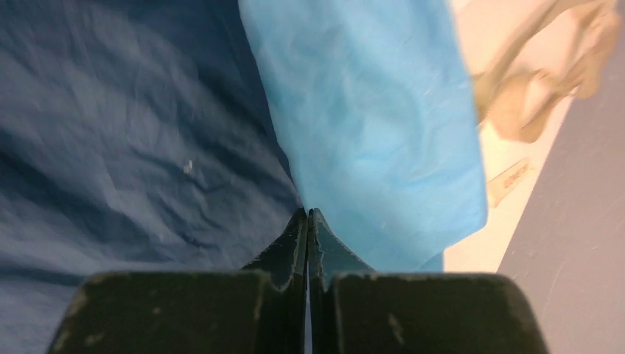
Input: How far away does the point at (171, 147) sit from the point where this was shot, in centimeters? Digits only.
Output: 16
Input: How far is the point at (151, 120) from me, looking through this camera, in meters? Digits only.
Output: 0.15
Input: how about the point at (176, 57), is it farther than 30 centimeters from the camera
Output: Nope.
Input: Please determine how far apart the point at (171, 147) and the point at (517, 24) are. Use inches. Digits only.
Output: 12
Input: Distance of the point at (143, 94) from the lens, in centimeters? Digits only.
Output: 15
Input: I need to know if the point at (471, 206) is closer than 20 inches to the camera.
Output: Yep.
